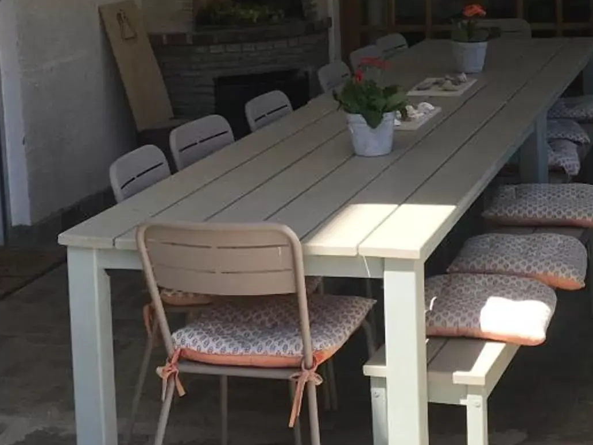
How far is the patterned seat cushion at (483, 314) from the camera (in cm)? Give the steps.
Opposite edges: (425, 301), (554, 314)
True span ~ 30.8 cm
Span in the image = sqrt((554 - 425)**2 + (314 - 301)**2) = 130 px
Focal length ~ 1410 px
Depth = focal length * true span / span in the image = 1410 * 30.8 / 130 = 334.1 cm
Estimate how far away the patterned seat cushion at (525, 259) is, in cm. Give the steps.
Opposite edges: (459, 250), (587, 271)
True span ~ 34.6 cm
Span in the image = sqrt((587 - 459)**2 + (271 - 250)**2) = 130 px
Depth = focal length * true span / span in the image = 1410 * 34.6 / 130 = 375.3 cm
